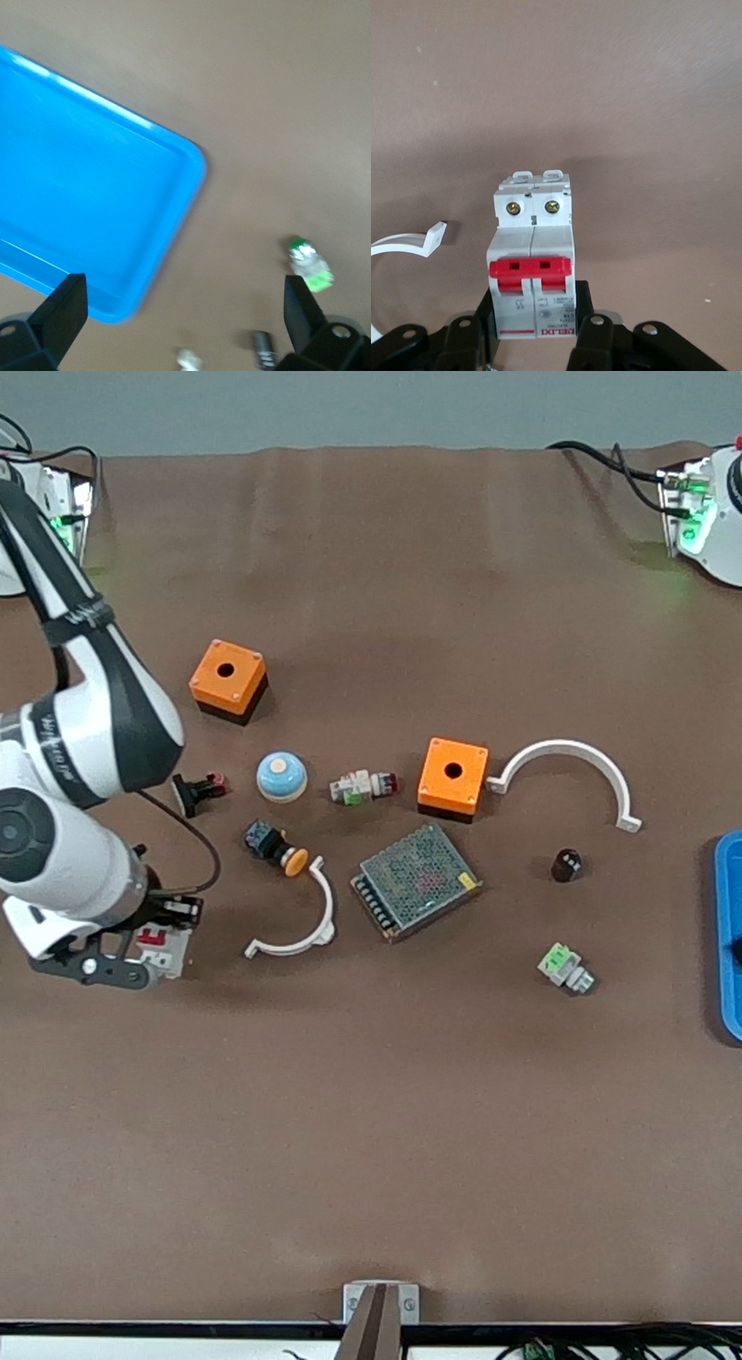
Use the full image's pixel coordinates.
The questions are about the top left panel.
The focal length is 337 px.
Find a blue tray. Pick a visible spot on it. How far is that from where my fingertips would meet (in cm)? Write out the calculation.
Where the fingertips would meet: at (185, 293), depth ~ 16.4 cm
Blue tray: at (56, 189), depth ~ 44.6 cm
Forward = object depth - fingertip depth = 44.6 - 16.4 = 28.2 cm
Right of the fingertips ~ -18.9 cm
Down from the fingertips ~ -3.2 cm
Straight-line distance = sqrt(forward**2 + right**2 + down**2) = sqrt(28.2**2 + (-18.9)**2 + (-3.2)**2) = 34.1 cm
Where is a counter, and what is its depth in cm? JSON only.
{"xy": [342, 85], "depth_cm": 42.1}
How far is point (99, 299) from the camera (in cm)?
44.6
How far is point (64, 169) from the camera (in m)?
0.443
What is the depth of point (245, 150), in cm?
43.4
